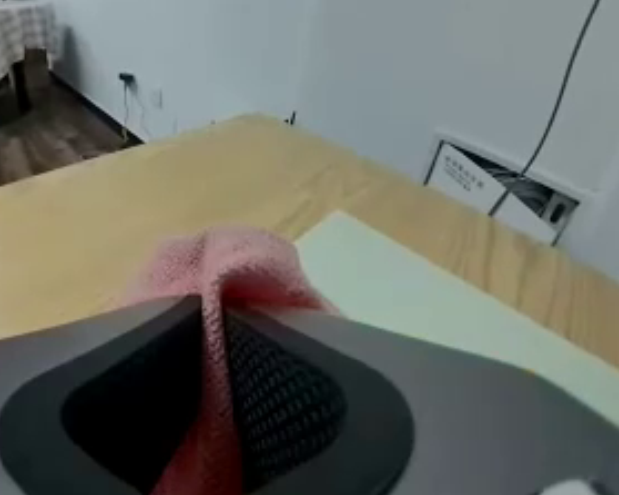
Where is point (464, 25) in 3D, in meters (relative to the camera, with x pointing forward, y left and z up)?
(0.521, -0.308, 0.370)

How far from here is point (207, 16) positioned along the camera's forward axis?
2.985ft

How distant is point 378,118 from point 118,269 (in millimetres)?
652

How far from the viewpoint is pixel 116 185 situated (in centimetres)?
25.6

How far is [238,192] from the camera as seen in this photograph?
0.294m

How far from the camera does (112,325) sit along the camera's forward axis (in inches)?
3.32

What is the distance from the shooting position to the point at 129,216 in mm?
236

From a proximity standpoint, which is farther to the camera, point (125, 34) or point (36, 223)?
point (125, 34)

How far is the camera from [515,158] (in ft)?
1.969

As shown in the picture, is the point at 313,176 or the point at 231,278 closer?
the point at 231,278

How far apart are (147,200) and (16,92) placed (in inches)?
93.34

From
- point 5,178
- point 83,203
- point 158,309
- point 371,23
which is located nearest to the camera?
point 158,309

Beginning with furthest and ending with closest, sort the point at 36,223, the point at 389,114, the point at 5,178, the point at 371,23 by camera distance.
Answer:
1. the point at 5,178
2. the point at 389,114
3. the point at 371,23
4. the point at 36,223

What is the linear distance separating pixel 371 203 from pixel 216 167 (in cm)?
15.3

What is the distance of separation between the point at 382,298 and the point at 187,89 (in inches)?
47.74

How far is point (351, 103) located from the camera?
727mm

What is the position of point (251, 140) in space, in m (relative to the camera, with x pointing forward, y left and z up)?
(0.368, 0.063, 0.120)

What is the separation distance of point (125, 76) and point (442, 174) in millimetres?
1477

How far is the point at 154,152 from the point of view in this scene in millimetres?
304

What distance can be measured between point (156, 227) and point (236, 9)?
0.941 metres

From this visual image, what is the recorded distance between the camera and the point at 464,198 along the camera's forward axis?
0.645 m

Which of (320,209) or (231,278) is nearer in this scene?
(231,278)

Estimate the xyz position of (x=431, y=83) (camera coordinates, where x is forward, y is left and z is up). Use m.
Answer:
(0.613, -0.255, 0.301)
